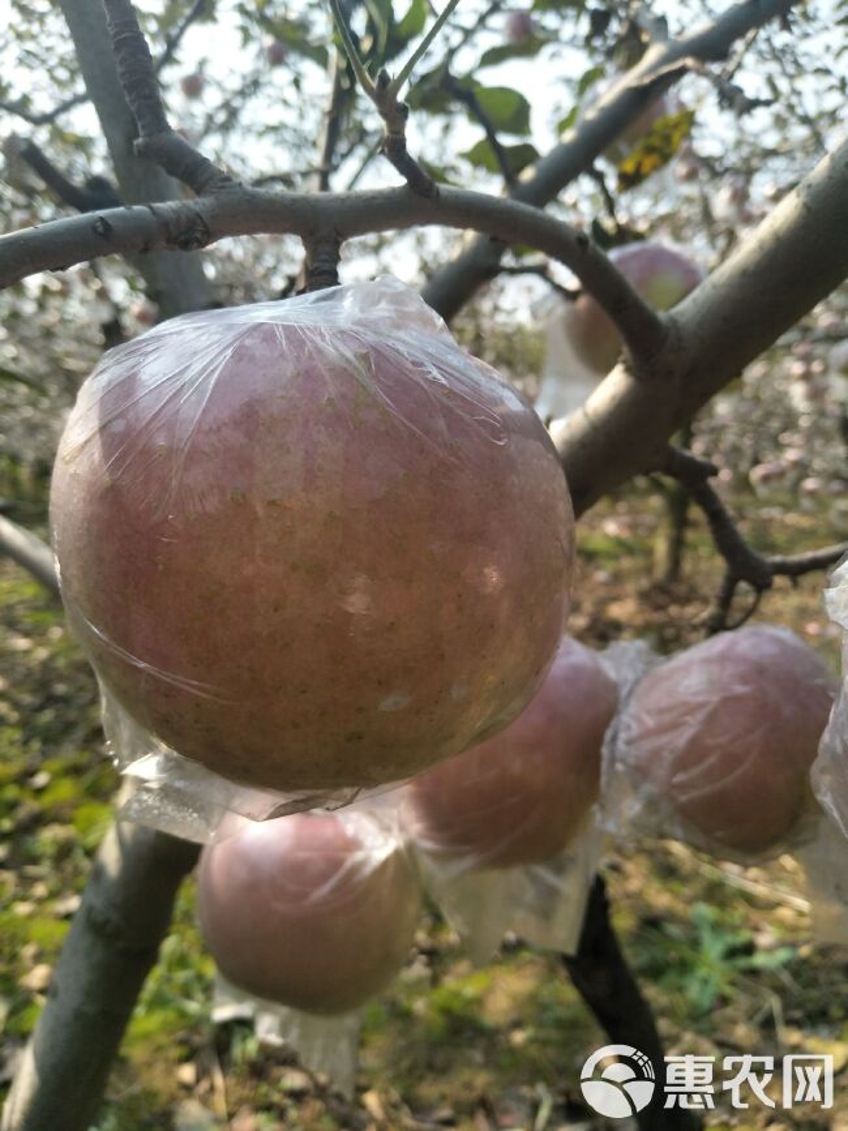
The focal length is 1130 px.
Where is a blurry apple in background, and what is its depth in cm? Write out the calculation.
Pixel: (728, 737)
Endpoints: (684, 836), (780, 630)
Size in pixels = √((780 - 684)² + (836 - 630)²) = 227 px
Actual size ≈ 7.8 cm
Distance from the camera = focal length · actual size / size in pixels = 1130 · 7.8 / 227 = 38.8 cm
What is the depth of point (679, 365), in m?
0.367
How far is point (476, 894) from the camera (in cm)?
44.1
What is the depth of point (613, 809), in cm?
40.6
